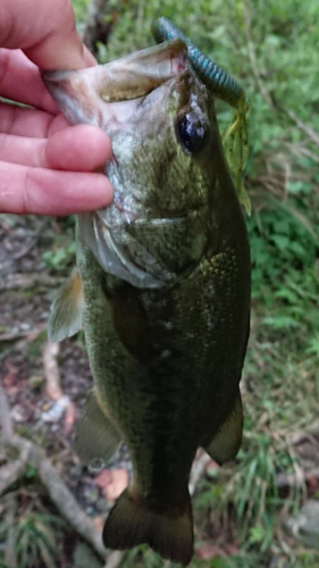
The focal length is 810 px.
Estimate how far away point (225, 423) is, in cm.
41.0
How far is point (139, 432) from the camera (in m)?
0.41
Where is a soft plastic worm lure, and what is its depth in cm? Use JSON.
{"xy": [223, 93], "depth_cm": 34.7}
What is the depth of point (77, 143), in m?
0.32
